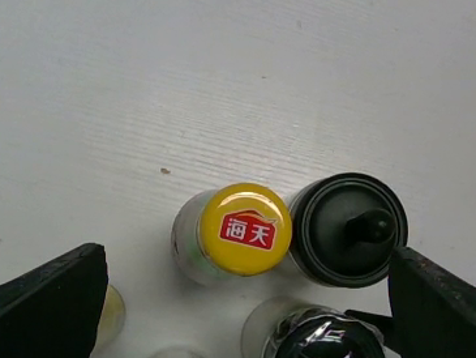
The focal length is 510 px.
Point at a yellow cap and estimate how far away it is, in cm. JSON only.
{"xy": [244, 221], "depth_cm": 17.8}
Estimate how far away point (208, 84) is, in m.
0.374
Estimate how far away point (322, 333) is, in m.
0.259
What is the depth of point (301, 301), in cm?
36.3
